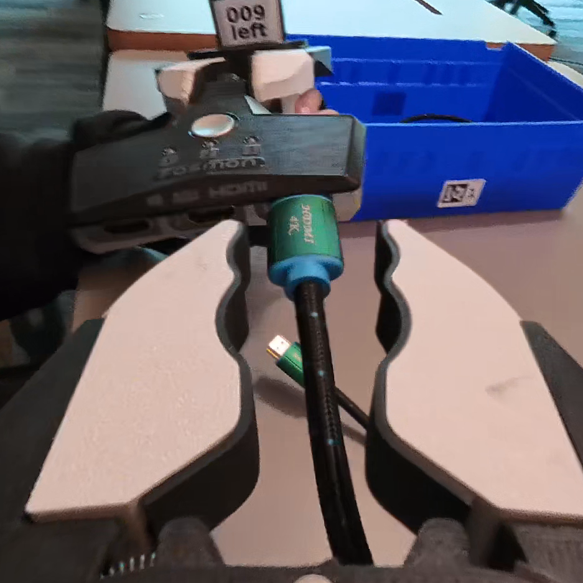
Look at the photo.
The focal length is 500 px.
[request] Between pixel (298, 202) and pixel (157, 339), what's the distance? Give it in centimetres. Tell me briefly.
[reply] Going straight from pixel (298, 202) to pixel (157, 339) covers 6.9 centimeters.
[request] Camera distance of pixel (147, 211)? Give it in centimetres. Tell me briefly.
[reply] Relative to the camera, pixel (147, 211) sits at a depth of 15.5 centimeters.
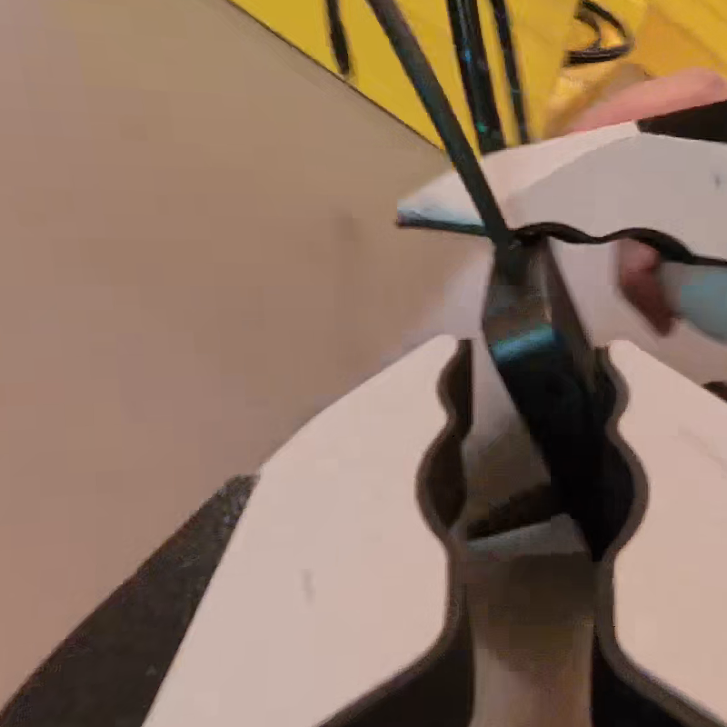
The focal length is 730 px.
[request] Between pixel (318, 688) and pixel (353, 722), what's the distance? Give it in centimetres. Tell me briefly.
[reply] Going straight from pixel (318, 688) to pixel (353, 722) covers 0.5 centimeters.
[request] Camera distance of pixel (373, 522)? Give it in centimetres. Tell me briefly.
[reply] Relative to the camera, pixel (373, 522) sits at a depth of 8.7 centimeters.
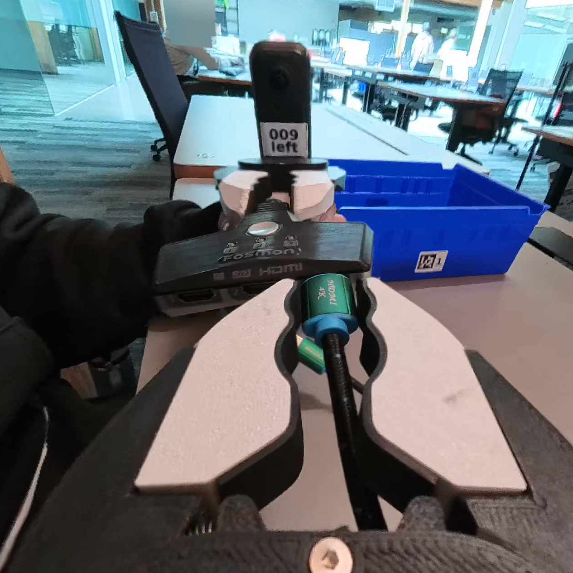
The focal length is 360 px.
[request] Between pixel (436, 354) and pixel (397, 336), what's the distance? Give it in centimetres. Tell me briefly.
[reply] Going straight from pixel (436, 354) to pixel (397, 336) covers 1.2 centimeters.
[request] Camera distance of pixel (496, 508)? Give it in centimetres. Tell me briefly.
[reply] Relative to the camera, pixel (496, 508) sits at a depth of 5.4 centimeters.
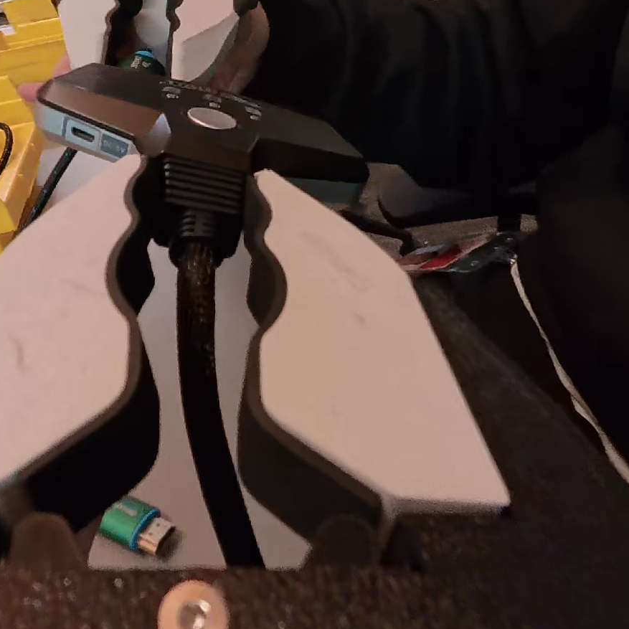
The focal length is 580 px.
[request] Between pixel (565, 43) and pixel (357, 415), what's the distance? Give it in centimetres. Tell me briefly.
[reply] Going straight from pixel (565, 43) to pixel (357, 415) covers 35.8 centimeters.
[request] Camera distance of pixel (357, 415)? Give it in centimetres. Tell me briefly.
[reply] Relative to the camera, pixel (357, 415) sits at a depth of 7.6 centimeters.
